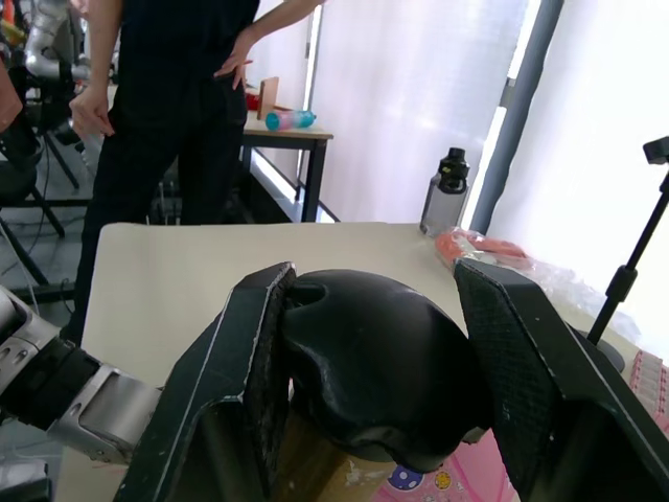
Operator: How broad is the black T-handle? Give it in cm. Answer in a sentence.
Robot: The breadth of the black T-handle is about 4.4cm.
Operator: camera to the black T-handle distance pls
Give it in cm. Answer in a sentence.
Robot: Measured from the camera, the black T-handle is 7.0cm away.
